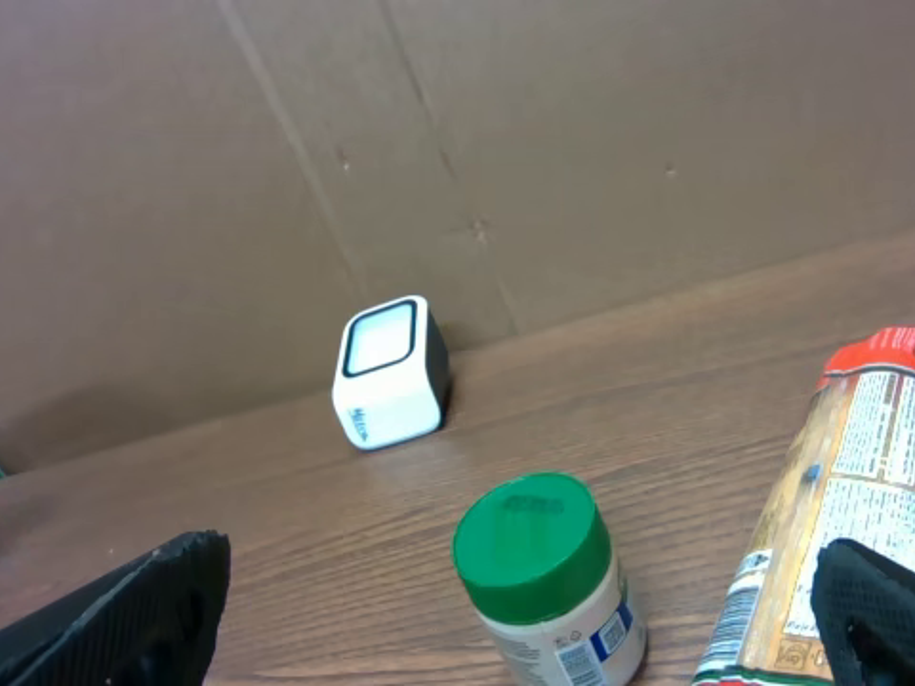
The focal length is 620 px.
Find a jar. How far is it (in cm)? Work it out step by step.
Position in the image: (536, 561)
Endpoints: (481, 619), (618, 560)
Size in the image = √((618 - 481)² + (619 - 560)²) = 149 px
True size ≈ 6.1 cm
Depth = focal length × true size / size in the image = 620 × 6.1 / 149 = 25.4 cm
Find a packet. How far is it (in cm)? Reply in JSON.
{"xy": [866, 486], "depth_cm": 25.9}
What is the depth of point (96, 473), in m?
0.749
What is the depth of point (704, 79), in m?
0.520
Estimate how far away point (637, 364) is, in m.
0.515
